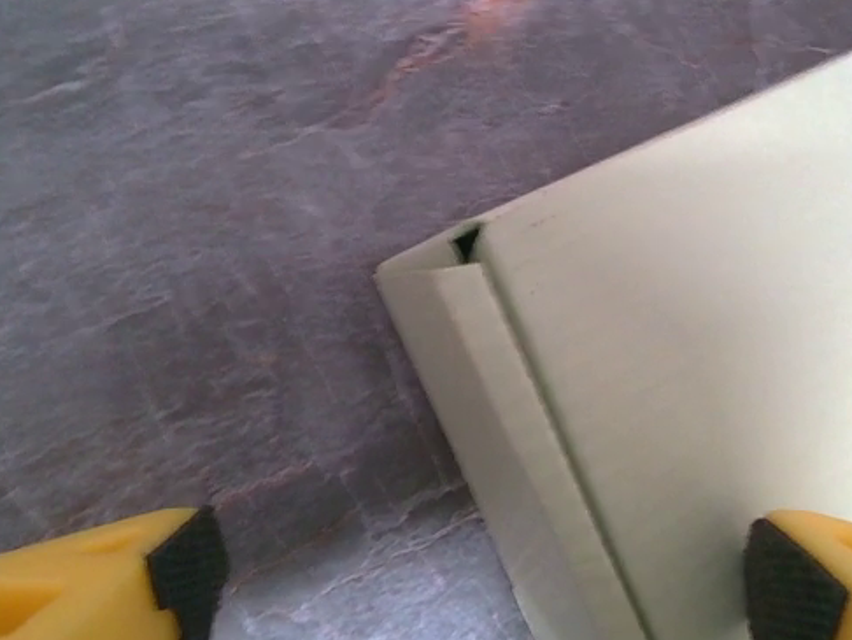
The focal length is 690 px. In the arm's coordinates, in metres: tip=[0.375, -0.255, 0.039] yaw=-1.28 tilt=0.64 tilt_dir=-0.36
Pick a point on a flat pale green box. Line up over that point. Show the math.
Flat pale green box: at (763, 304)
Spot straight below the gripper: (419, 495)
Error right in the image ≈ 0.038 m
Error up in the image ≈ 0.032 m
Image right, in the arm's axes = (cos(yaw), sin(yaw)) = (cos(-1.28), sin(-1.28)) = (0.287, -0.958)
Image up, in the arm's axes = (-sin(yaw), cos(yaw)) = (0.958, 0.287)
Move = error right × image right + error up × image up = 0.038 × (0.287, -0.958) + 0.032 × (0.958, 0.287) = (0.042, -0.027) m
Goal = tip + move = (0.375, -0.255) + (0.042, -0.027) = (0.417, -0.282) m
Length of the move = √(0.042² + (-0.027)²) = 0.050 m
Already lined up (within 0.02 m)? 0.050 ≥ 0.02, so no
